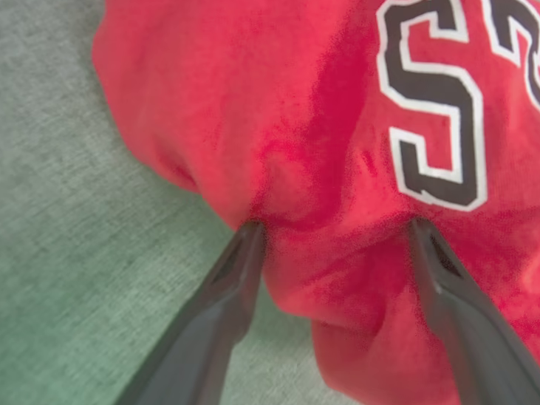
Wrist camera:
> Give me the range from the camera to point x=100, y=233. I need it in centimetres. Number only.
11.6
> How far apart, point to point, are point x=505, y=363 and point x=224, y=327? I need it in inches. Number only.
2.1
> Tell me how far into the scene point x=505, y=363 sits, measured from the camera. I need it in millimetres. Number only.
58
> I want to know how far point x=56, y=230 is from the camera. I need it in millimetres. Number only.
111
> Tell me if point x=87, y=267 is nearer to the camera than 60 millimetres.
no
